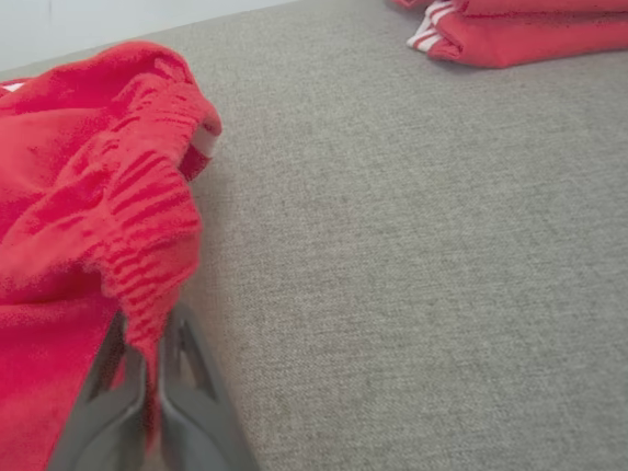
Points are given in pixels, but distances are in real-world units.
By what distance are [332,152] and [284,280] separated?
7.4cm

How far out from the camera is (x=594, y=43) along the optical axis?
29.0 cm

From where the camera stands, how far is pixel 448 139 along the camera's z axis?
241 mm

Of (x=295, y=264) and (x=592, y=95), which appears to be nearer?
(x=295, y=264)

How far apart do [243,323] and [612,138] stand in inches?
6.26

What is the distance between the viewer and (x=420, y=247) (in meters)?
0.195

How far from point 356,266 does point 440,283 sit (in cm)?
2.6

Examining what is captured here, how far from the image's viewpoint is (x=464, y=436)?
0.474 feet

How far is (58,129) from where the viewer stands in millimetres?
196

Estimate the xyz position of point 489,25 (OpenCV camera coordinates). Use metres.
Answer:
(0.077, -0.095, 0.286)

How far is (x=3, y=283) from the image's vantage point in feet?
0.455

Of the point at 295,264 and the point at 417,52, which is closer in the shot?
the point at 295,264

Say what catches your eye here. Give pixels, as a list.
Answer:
- gathered elastic waistband [139, 221]

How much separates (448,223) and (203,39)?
242mm

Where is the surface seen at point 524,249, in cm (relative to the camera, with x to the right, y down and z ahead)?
(6.5, 0.5, 19.4)

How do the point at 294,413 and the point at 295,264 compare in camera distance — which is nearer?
the point at 294,413

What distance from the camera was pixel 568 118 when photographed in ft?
0.816

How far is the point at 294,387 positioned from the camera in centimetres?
15.4
